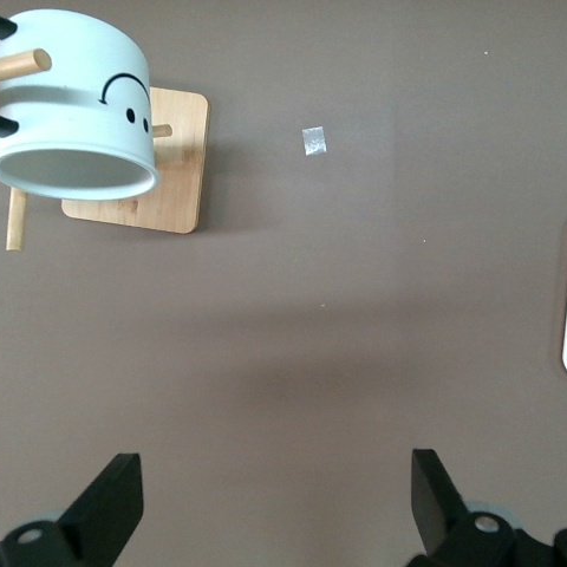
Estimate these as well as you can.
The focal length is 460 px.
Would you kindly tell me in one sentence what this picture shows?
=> It shows a wrist-camera view of a pale mug hanging on a wooden peg stand, on a grey-brown surface, with black gripper fingers at the bottom corners.
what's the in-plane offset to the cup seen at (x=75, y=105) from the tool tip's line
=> 4.7 in left, 6.1 in up
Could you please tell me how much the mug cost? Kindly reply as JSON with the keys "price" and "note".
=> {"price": null, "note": "I'm sorry, but the mug's price can't be told from this photo."}
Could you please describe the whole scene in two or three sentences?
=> A pale blue mug with a simple cartoon face hangs upside down on a wooden peg of a light wooden stand at the upper left. The stand is on a plain grey-brown surface, with a small silvery square lying nearby and part of a white object just visible at the right edge. Two black gripper fingers reach in from the bottom corners.
